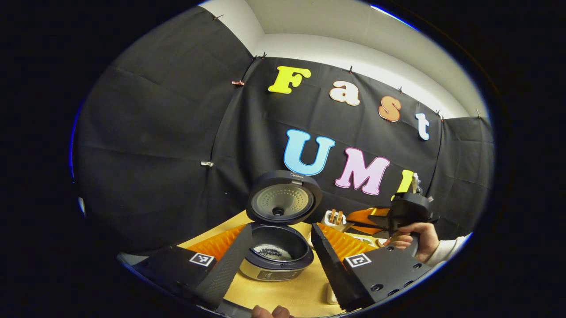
- camera-to-spot at x=346, y=126 minus camera-to-rice cooker at pixel x=278, y=256, in cm? Tell me briefly.
- By about 50.2 centimeters.
- camera-to-spot at x=271, y=119 minus camera-to-spot at x=347, y=250, in cm? Tell me briefly.
- By about 92.1 centimeters.
- camera-to-spot at x=378, y=114 minus camera-to-spot at x=173, y=120, in cm? Tell me briefly.
- By about 29.0 centimeters.
- camera-to-spot at x=373, y=178 minus camera-to-spot at x=226, y=229, in cm? Tell me briefly.
- By about 32.8 centimeters.
- The spot at x=173, y=120 to the rice cooker at pixel x=278, y=256, how far, in cm? Tell me briefly.
- Around 90.1 centimeters, point to point.
